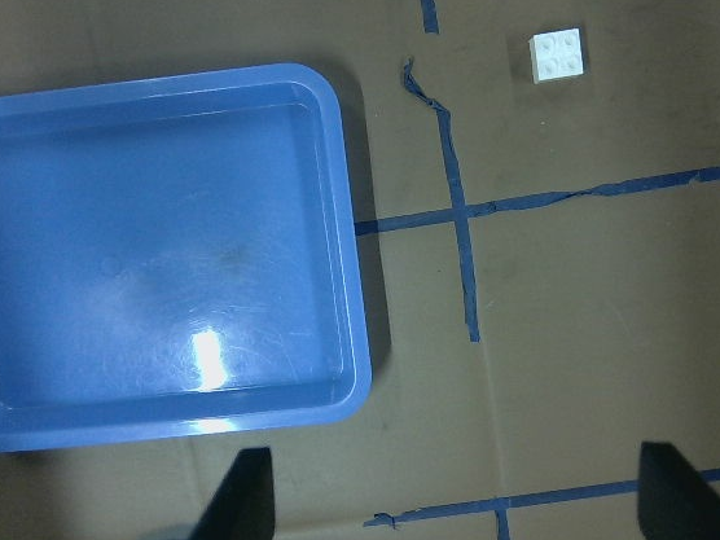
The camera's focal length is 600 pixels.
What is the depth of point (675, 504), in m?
0.12
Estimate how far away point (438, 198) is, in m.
0.46
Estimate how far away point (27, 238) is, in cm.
47.0
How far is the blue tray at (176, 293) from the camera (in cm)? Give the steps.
Real span ~ 26.2 cm
Opposite edges: (150, 79), (183, 433)
Span in pixels = sqrt((183 - 150)**2 + (433 - 79)**2) = 356 px
Distance from the camera = focal length * real span / span in pixels = 600 * 26.2 / 356 = 44.2 cm
